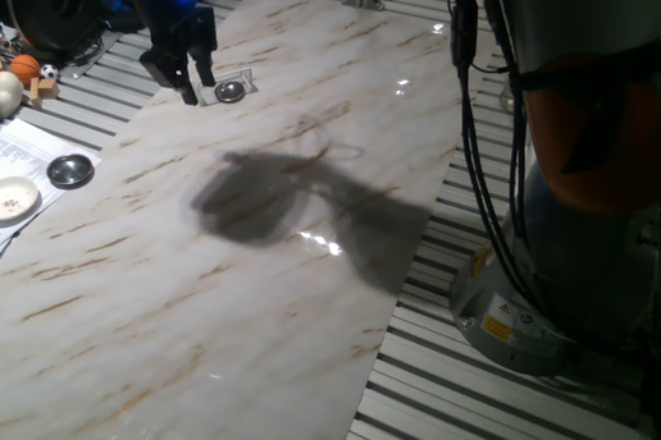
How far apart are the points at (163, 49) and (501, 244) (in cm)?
48.7
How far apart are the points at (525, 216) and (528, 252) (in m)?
0.04
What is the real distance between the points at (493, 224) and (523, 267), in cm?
6.8
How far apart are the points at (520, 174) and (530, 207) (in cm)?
4.8
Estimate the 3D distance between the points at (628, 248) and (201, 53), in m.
0.58
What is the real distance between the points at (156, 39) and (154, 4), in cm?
5.0
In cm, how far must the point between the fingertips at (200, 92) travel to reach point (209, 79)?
2.4
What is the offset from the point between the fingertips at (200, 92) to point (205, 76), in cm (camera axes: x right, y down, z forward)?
0.7, -2.5, 0.5
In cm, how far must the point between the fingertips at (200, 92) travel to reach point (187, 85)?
4.5
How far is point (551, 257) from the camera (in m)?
0.66
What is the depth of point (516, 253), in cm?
68.7
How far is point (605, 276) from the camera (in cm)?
65.7
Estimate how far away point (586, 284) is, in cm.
66.0
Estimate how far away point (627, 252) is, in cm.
65.7
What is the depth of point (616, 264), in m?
0.66
